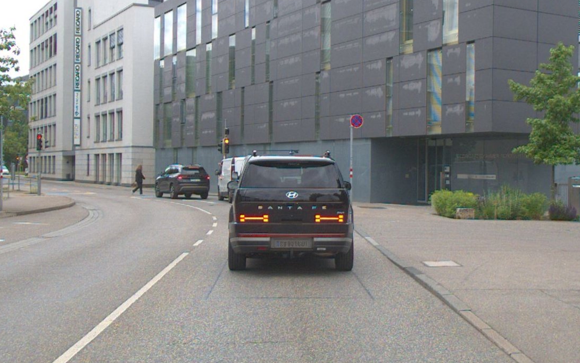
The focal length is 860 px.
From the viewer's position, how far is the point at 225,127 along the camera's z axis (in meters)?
52.2

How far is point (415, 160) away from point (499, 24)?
387 inches

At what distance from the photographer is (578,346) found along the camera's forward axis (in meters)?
7.30

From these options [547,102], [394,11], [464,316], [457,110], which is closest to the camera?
[464,316]

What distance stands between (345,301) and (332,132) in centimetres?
3130

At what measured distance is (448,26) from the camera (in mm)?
33009

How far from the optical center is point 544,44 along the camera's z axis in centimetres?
3160

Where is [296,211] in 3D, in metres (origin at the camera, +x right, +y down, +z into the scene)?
(0.09, 0.39, 11.90)

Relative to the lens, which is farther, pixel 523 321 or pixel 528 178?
pixel 528 178

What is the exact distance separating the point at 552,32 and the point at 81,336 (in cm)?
2746

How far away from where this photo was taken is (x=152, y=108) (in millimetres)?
72861

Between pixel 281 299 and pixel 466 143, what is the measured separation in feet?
90.6

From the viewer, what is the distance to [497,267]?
12.9 m

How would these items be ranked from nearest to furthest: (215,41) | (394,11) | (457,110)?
(457,110), (394,11), (215,41)

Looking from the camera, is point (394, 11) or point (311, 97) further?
point (311, 97)

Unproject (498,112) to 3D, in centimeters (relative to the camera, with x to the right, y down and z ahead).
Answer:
(743, -234, 3039)

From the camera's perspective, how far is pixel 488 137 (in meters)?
35.2

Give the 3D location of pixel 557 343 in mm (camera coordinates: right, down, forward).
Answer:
(2343, 1348, 7496)

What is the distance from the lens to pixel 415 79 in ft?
114

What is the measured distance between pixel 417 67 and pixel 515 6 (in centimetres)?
510

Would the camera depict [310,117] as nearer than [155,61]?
Yes

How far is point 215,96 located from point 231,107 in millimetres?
3086

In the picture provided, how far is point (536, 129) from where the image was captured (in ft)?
92.5
